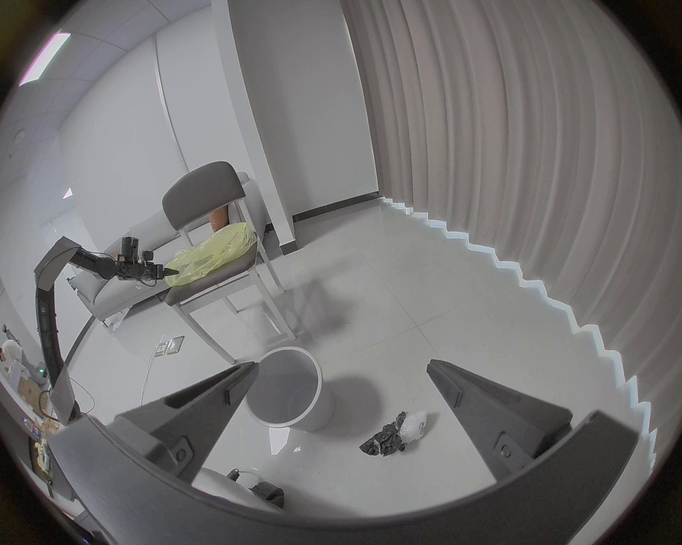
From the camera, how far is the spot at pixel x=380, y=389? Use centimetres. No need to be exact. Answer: 57 centimetres
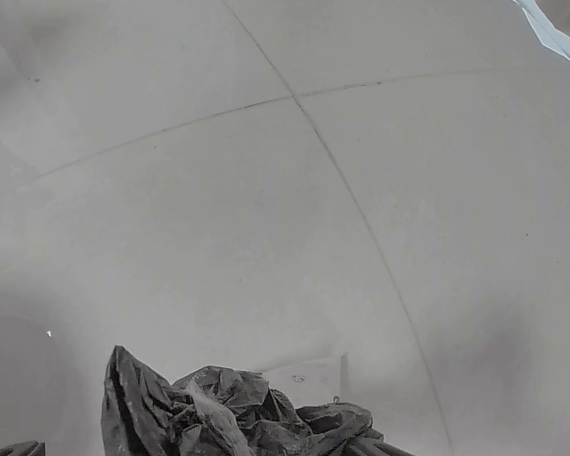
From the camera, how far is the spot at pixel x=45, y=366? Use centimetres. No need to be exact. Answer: 19 centimetres
